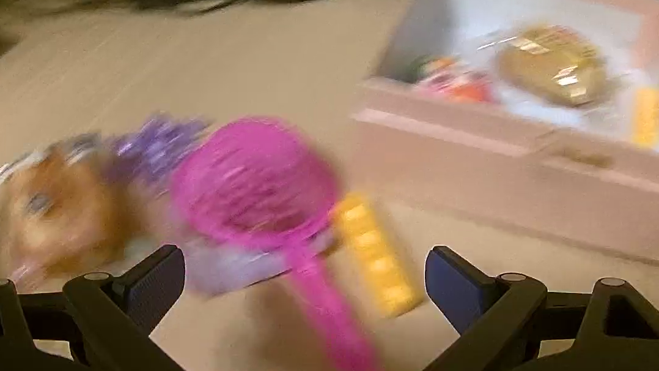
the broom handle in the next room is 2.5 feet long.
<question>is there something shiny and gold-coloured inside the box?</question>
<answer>yes, there is</answer>
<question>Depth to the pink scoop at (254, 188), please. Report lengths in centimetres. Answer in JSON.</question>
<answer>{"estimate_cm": 21.4}</answer>
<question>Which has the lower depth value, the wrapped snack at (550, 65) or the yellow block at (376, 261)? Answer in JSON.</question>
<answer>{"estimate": "yellow block"}</answer>
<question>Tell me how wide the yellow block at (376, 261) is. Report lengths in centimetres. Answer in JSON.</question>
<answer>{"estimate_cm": 1.7}</answer>
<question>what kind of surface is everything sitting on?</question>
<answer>a plain beige surface</answer>
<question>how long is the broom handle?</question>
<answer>2.5 feet</answer>
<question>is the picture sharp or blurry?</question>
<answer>blurry</answer>
